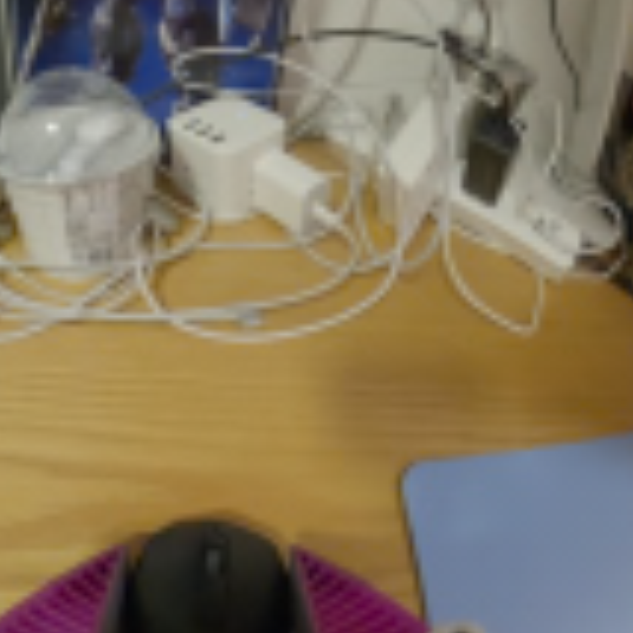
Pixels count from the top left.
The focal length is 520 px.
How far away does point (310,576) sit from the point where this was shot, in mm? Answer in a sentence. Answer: From the lens, point (310,576) is about 134 mm away.
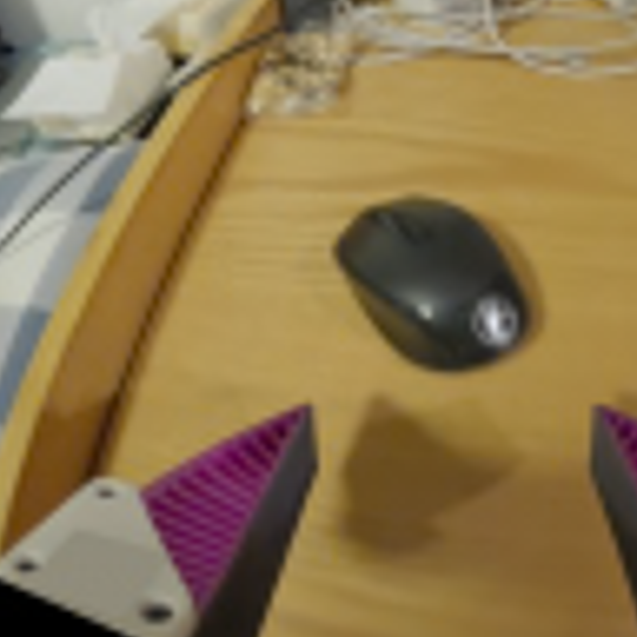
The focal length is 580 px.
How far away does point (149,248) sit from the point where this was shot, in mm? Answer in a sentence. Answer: From the lens, point (149,248) is about 289 mm away.
